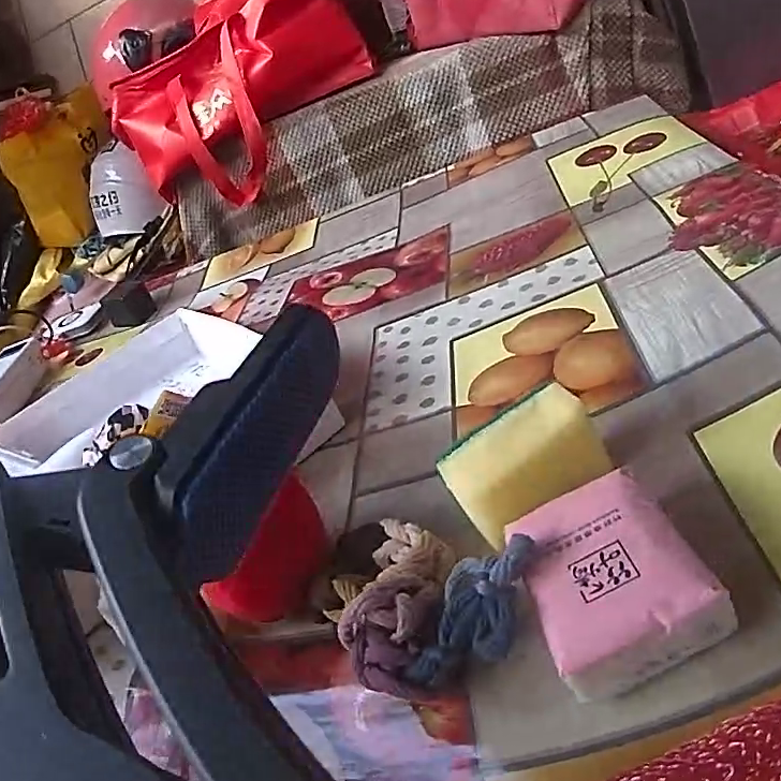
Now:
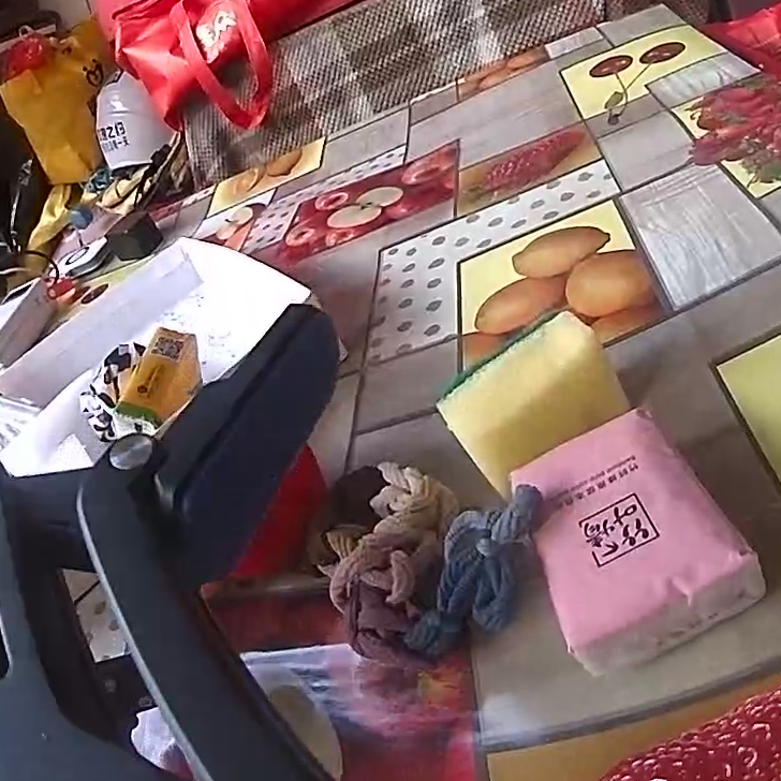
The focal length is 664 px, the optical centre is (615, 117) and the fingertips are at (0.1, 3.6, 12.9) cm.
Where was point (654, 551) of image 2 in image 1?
[637, 588]
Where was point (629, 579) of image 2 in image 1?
[614, 612]
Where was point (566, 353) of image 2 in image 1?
[556, 419]
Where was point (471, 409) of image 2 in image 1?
[467, 469]
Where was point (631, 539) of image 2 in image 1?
[615, 578]
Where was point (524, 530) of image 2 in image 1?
[518, 573]
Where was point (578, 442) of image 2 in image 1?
[567, 498]
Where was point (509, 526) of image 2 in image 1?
[505, 568]
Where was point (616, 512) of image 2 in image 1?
[601, 556]
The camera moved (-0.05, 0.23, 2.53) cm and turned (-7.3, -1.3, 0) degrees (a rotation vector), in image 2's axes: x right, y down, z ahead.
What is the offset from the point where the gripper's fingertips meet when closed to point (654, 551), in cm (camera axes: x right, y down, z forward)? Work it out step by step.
Match in image 1: (637, 588)
Lens distortion: too large to triangulate
Depth ≈ 13.6 cm
Right of the camera ≈ 1.0 cm
Down from the camera ≈ 10.6 cm
Offset = (right, down, depth) − fingertips = (1.0, 10.6, 13.6) − (0.1, 3.6, 12.9) = (0.9, 7.0, 0.7) cm
Would the fingertips close on that exact spot? no
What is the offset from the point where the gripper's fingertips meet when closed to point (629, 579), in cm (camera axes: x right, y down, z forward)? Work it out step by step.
Match in image 1: (614, 612)
Lens distortion: too large to triangulate
Depth ≈ 13.1 cm
Right of the camera ≈ 0.3 cm
Down from the camera ≈ 11.1 cm
Offset = (right, down, depth) − fingertips = (0.3, 11.1, 13.1) − (0.1, 3.6, 12.9) = (0.2, 7.5, 0.2) cm
Would the fingertips close on that exact spot? no
